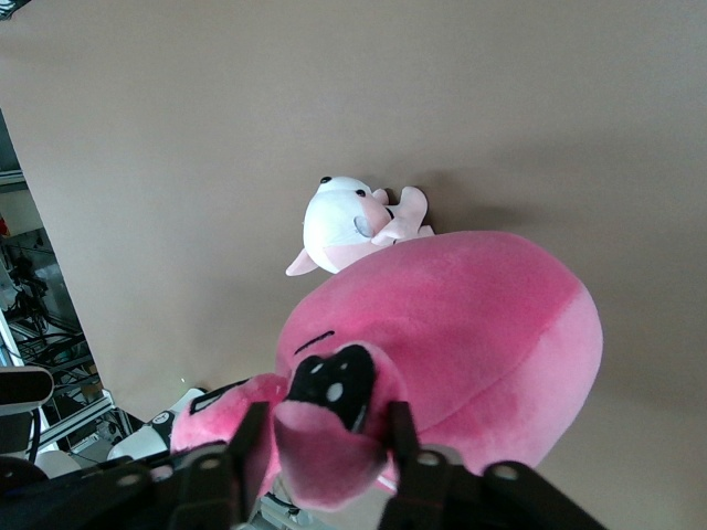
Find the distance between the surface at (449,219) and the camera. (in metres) 0.559 m.
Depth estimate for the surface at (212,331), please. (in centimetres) 99.5 cm.
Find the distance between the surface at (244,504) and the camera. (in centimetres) 12.5 cm.
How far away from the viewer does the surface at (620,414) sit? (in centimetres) 51.6 cm.
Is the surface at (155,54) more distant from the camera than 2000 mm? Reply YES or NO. NO.
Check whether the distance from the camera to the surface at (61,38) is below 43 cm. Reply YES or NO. NO.
